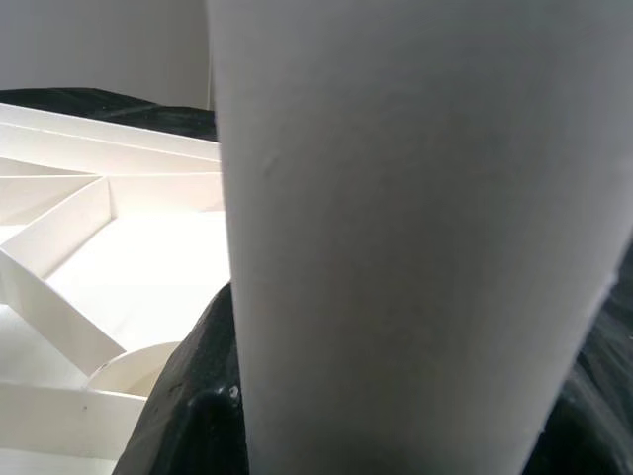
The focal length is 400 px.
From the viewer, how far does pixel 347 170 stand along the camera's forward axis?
44mm

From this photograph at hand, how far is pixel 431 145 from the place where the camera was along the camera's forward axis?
41mm

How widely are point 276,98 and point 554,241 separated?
3.6cm

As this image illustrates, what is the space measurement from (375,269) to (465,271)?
0.034ft

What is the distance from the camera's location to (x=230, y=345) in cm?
6.3

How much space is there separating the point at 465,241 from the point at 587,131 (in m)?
0.017

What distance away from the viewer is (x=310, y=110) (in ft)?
0.142

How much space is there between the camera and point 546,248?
4.7cm

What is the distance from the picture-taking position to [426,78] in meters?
0.040

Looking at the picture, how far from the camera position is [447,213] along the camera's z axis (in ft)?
0.144

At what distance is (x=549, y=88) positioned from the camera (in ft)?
0.131

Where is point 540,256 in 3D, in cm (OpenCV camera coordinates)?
(2.6, 0.3, 4.7)

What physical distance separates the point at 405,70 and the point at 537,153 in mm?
17

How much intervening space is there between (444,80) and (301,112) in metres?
0.015

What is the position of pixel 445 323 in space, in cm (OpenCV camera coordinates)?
(1.6, 1.2, 4.9)

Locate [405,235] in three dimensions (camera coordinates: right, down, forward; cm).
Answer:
(1.0, 0.1, 4.5)

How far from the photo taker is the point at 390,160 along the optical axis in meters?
0.043
